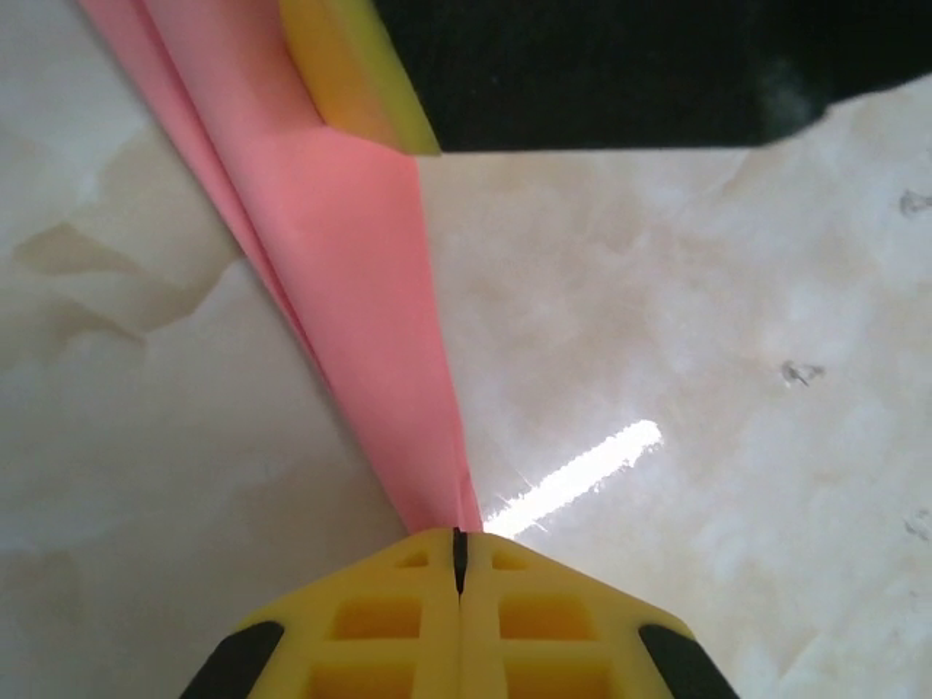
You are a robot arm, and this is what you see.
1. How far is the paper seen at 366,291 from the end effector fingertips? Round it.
About 0.05 metres from the paper seen at 366,291.
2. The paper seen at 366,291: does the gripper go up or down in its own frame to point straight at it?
It's up in the gripper's frame.
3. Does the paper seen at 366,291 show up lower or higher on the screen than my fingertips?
The paper seen at 366,291 is higher in the picture.
